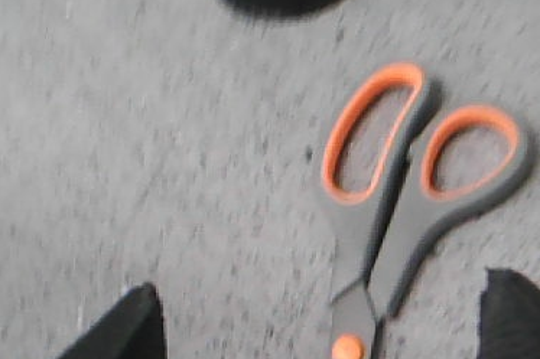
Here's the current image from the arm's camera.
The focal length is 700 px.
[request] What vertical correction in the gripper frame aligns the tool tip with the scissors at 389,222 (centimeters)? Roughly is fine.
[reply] 5 cm down.
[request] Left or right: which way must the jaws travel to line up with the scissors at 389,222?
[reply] Right.
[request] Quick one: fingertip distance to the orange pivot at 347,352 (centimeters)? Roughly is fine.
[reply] 12 cm.
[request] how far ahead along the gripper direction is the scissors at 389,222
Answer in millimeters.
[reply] 131 mm.
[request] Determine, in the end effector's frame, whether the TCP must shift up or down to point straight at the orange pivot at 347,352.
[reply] Down.
